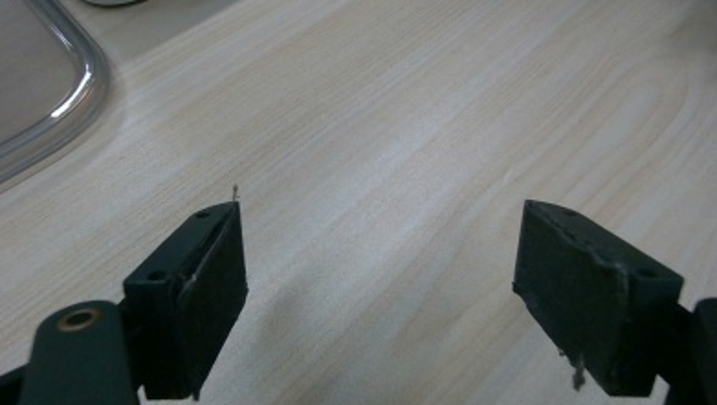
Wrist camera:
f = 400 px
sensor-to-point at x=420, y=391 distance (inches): 4.4
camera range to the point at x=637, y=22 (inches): 7.3
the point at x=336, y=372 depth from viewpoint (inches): 4.5
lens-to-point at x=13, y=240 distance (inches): 5.1
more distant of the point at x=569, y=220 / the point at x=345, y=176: point at x=345, y=176
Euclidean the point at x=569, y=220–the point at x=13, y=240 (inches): 6.5
